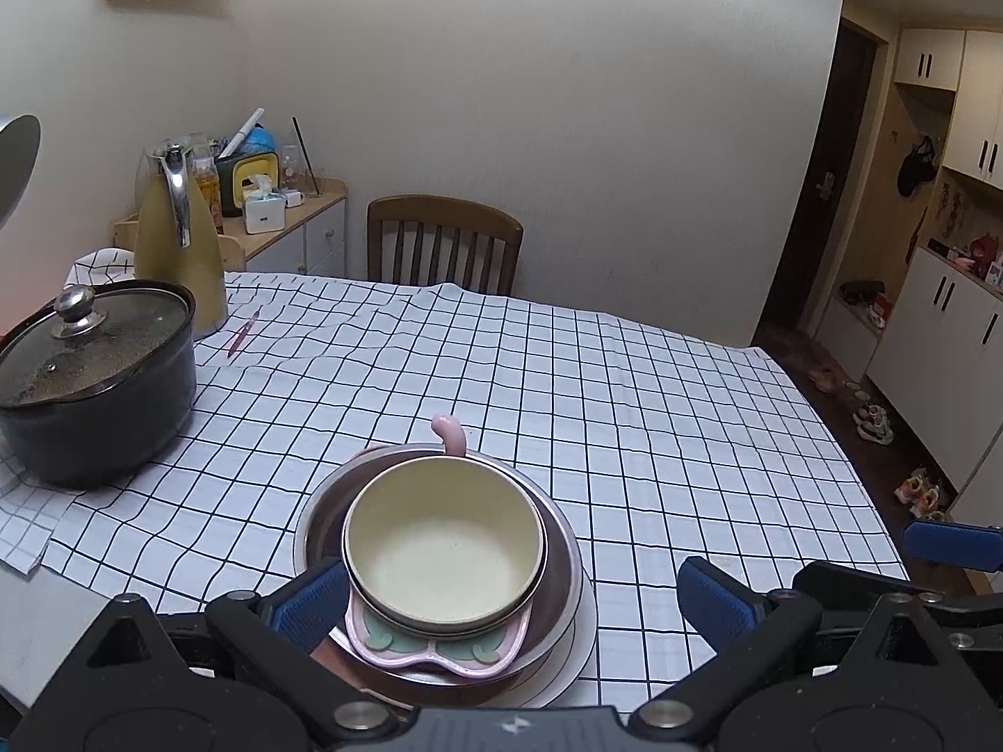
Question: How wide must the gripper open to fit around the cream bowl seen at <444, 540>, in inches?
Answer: It's about 4.5 in across.

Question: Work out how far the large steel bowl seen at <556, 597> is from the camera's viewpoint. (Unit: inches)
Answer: 12.3 in.

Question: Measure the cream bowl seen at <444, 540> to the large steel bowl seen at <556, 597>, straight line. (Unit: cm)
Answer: 7.9 cm or so.

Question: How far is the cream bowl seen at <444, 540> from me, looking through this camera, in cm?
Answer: The depth is 32.3 cm.

